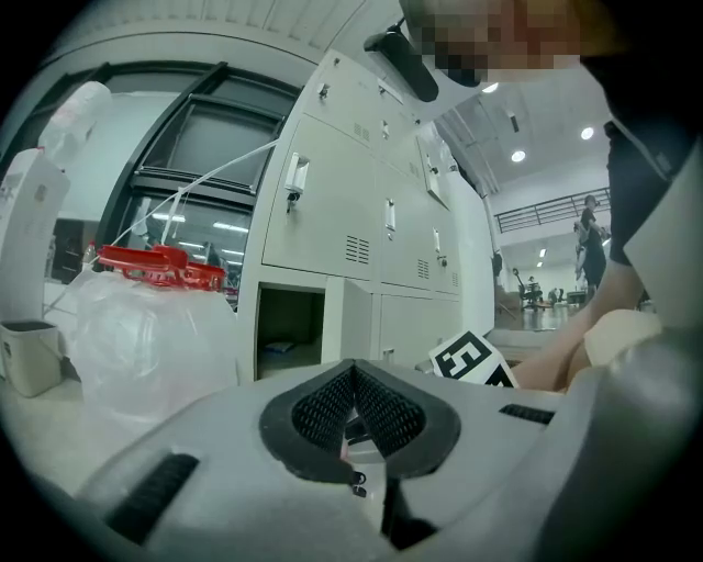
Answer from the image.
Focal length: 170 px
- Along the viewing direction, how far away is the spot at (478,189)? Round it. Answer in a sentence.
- From where the picture was taken, the spot at (478,189) is about 4.95 m away.
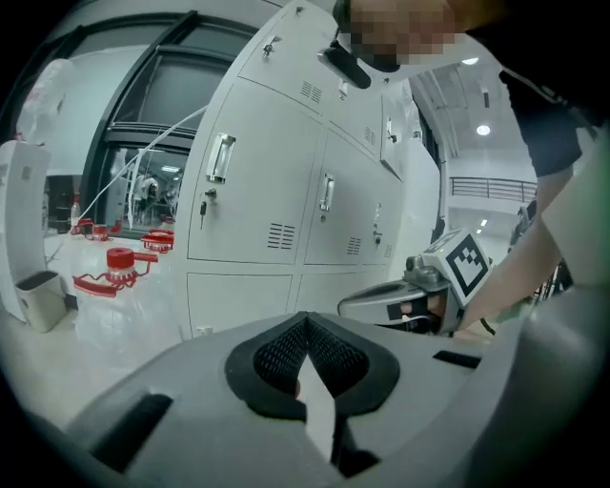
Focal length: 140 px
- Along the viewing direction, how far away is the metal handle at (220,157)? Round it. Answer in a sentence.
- From where the picture was taken, the metal handle at (220,157) is about 0.25 m away.
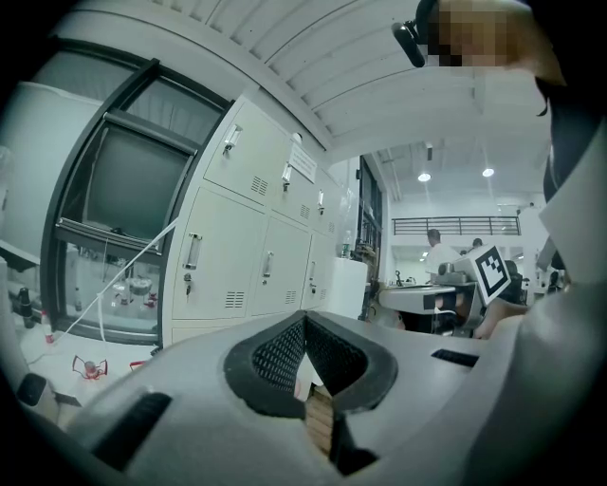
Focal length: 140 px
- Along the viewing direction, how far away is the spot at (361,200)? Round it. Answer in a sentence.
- From where the picture was taken, the spot at (361,200) is about 3.63 m away.
